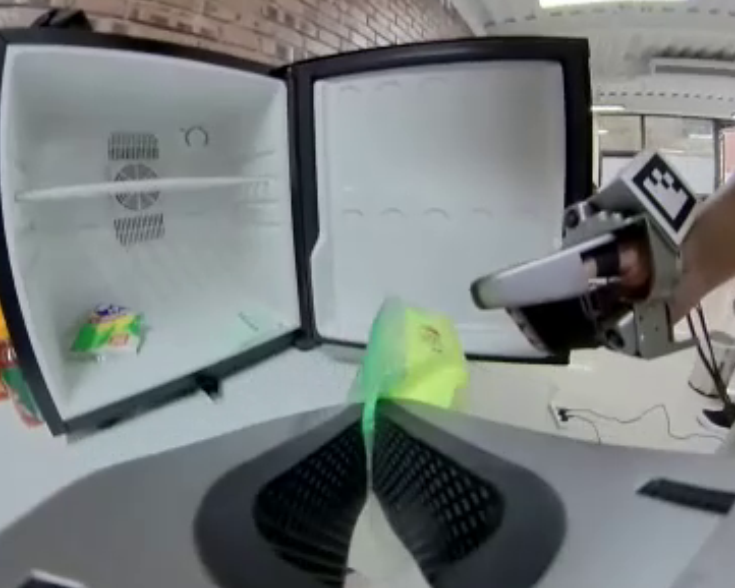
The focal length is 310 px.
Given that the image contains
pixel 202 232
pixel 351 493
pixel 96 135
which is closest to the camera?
pixel 351 493

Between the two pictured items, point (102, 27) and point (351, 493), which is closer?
point (351, 493)

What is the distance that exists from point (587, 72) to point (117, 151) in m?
0.70

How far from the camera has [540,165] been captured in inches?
12.46

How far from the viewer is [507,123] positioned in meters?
0.32

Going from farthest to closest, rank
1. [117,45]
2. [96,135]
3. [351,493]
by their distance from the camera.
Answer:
1. [96,135]
2. [117,45]
3. [351,493]

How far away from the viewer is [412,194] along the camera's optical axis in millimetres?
380

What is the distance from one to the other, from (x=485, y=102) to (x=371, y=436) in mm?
377

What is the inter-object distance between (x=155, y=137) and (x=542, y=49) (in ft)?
2.04

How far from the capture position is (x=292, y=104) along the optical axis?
1.237 ft

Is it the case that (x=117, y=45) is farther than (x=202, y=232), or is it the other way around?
(x=202, y=232)

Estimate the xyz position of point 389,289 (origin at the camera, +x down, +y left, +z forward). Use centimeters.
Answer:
(-0.5, -3.1, 42.4)

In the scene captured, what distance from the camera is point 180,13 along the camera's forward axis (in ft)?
1.59

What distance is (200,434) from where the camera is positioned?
30.0 centimetres

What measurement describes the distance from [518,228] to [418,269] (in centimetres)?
13.5

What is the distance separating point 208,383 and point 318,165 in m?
0.33

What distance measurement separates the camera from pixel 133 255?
47.1 cm

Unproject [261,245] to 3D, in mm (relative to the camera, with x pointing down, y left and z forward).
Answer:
(-78, 173, 480)

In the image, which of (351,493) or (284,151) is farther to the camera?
(284,151)

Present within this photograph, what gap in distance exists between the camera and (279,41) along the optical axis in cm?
73.8

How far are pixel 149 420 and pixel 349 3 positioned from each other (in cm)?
145.4

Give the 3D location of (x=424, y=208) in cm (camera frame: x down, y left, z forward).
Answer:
(-10.9, -7.4, 37.9)

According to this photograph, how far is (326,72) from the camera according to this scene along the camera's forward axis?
0.35 metres
